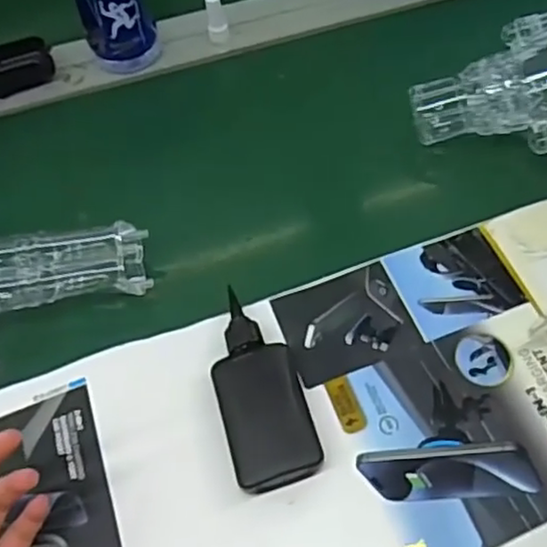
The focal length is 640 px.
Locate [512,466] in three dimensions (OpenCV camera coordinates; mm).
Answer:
(158, 126, 409)

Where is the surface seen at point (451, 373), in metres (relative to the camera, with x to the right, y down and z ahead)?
(0.128, 0.071, 0.448)

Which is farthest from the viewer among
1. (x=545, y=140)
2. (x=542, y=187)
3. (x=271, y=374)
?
(x=542, y=187)

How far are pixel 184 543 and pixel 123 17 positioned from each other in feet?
1.530

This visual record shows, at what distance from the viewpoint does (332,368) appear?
45.8 cm

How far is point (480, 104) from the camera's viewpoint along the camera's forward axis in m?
0.534

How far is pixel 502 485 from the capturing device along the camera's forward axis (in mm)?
403

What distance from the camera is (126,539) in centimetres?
40.8

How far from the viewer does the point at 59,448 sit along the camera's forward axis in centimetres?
44.2

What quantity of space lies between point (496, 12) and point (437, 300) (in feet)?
1.445

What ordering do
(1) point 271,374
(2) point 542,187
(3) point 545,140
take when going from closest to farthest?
(1) point 271,374 < (3) point 545,140 < (2) point 542,187

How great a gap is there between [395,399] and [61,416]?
22.6cm

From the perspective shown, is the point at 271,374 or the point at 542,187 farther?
the point at 542,187

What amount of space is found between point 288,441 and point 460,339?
0.483 ft

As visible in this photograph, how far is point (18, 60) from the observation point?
26.14 inches

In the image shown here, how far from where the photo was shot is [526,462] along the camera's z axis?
1.346ft

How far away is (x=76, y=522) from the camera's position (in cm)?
41.8

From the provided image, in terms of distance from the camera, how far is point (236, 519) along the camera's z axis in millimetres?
405

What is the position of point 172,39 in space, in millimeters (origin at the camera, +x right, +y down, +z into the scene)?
(-104, -250, 686)

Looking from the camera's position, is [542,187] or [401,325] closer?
[401,325]

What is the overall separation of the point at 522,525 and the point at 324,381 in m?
0.157

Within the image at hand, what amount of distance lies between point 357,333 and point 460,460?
0.114 metres
